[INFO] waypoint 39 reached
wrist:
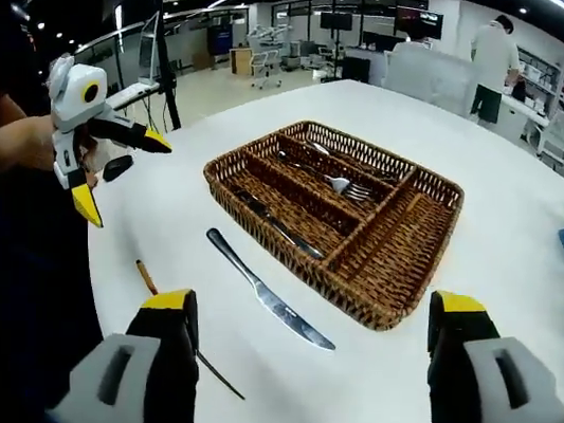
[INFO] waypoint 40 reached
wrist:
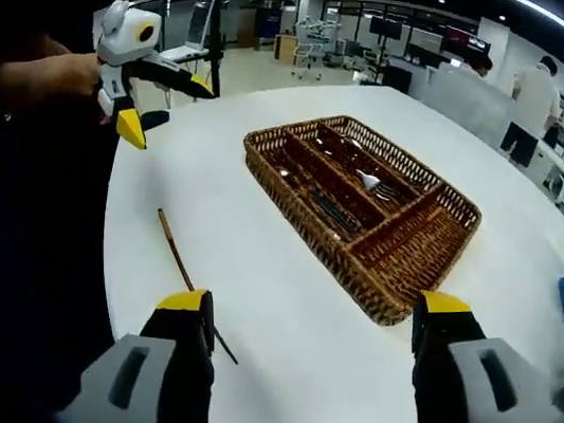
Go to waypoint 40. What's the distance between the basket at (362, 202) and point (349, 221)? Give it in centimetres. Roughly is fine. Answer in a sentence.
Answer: I get 3 cm.
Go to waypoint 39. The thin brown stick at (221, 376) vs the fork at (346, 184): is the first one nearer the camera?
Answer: Yes.
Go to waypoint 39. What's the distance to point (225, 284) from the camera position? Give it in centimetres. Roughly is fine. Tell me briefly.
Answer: 26 cm or so.
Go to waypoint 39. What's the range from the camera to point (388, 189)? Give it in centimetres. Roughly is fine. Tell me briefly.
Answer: Roughly 29 cm.
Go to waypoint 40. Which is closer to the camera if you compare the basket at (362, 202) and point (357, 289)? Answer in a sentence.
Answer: The nearer one is point (357, 289).
